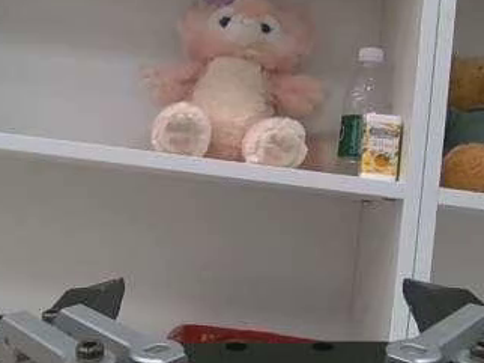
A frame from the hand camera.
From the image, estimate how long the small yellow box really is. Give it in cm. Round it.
Around 8 cm
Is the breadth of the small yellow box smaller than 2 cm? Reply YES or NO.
NO
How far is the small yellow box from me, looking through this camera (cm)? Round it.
Around 70 cm
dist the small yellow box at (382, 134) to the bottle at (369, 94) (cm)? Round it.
Around 9 cm
